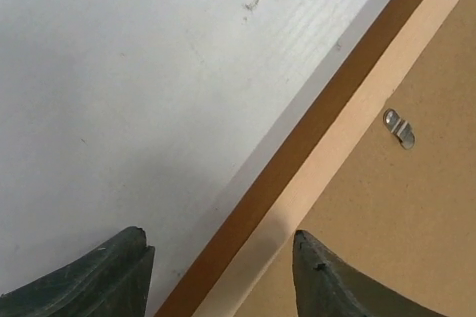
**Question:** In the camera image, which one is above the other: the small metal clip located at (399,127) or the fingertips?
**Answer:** The small metal clip located at (399,127).

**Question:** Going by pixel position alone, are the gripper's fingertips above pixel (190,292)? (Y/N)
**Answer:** Y.

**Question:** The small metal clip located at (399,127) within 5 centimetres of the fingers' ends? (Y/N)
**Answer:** N.

